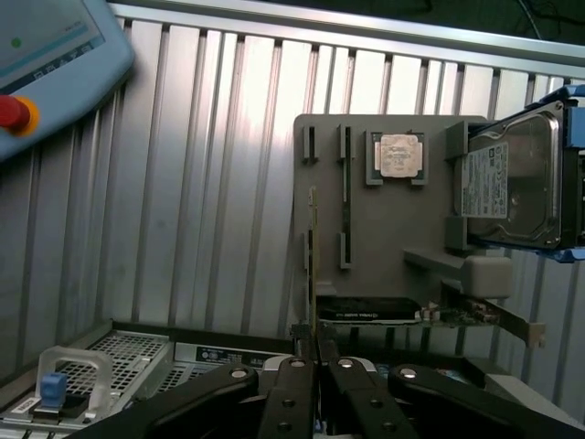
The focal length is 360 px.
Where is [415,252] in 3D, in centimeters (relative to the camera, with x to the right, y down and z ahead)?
(12.5, 2.9, 36.2)

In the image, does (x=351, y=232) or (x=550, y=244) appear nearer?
(x=550, y=244)

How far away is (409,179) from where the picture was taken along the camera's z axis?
375 millimetres

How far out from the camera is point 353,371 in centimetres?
10.2

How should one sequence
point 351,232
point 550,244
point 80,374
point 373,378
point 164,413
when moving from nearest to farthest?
point 164,413 < point 373,378 < point 550,244 < point 80,374 < point 351,232

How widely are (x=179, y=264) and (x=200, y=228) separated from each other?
4.5cm

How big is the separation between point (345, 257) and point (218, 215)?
14.0 centimetres

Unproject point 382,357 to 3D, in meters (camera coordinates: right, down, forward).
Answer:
(0.096, 0.141, 0.379)

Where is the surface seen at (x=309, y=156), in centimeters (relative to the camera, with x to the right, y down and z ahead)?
(1.8, -6.7, 35.9)

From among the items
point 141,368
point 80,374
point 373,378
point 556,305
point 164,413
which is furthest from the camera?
point 556,305

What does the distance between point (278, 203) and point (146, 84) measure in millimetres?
187

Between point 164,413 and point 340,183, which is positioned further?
point 340,183

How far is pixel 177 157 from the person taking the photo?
1.246ft

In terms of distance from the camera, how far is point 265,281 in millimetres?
384

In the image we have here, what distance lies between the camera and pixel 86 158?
377 millimetres

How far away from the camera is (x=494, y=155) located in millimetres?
301

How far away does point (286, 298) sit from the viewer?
385 mm

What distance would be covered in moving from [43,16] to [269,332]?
38.4 cm

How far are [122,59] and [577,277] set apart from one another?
1.745ft

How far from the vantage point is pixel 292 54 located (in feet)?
1.25

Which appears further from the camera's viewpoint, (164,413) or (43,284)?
(43,284)

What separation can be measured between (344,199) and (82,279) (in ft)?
0.95

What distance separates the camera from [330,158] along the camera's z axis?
376mm
